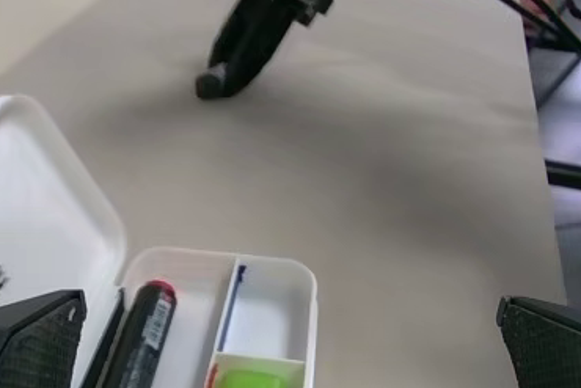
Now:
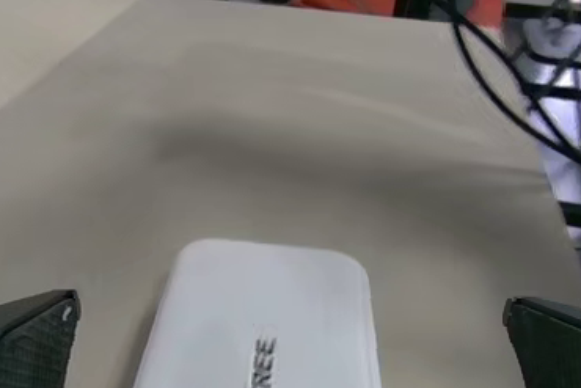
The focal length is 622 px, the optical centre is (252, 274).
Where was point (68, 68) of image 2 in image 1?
[74, 40]
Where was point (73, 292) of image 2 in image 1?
on the gripper
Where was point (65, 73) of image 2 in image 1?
[70, 45]
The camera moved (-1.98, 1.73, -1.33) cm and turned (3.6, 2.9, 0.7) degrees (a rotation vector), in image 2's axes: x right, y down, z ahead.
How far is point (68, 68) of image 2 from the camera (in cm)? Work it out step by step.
In image 1: (74, 40)
Lens distortion: small
Without the rotation = (74, 40) rotated by (-3.6, -2.9, -0.7) degrees = (41, 83)
Parallax in x = 41 - 68 = -27 px
Pixels from centre = 41 - 252 = -211 px
Depth = (focal length · move right - pixels from centre · move ahead) / parallax = (622 · (-1.98) - (-211) · (-1.33)) / (-27) = (-1231.56 - 280.63) / (-27) = -1512.19 / (-27) = 56.0 cm
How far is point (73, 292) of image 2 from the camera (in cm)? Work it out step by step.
In image 1: it moves with the camera, so can't triangulate
Depth ≈ 10.3 cm
